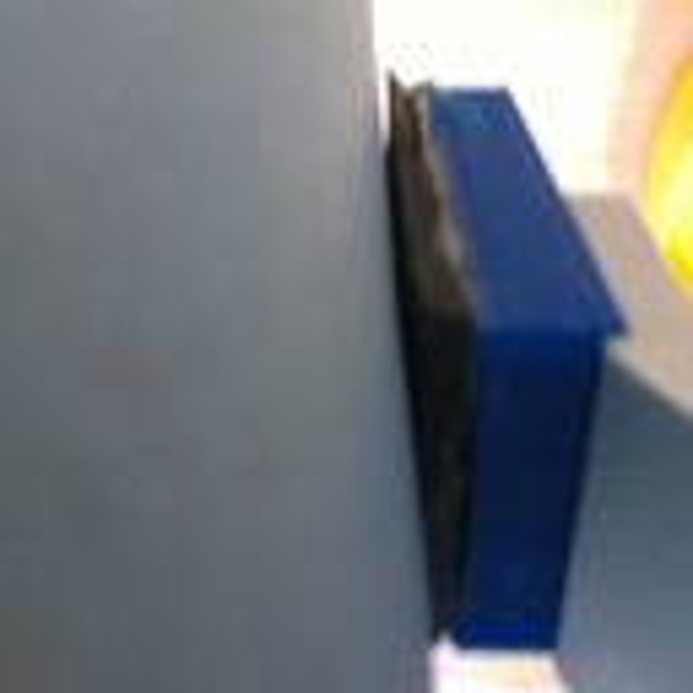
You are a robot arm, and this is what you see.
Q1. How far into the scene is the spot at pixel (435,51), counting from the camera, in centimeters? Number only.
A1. 27

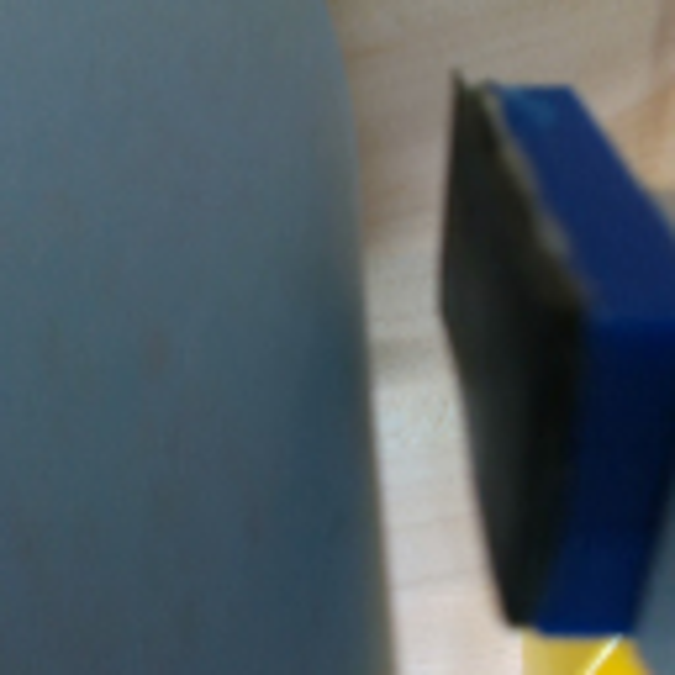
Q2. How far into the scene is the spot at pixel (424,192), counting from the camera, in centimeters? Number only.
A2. 12

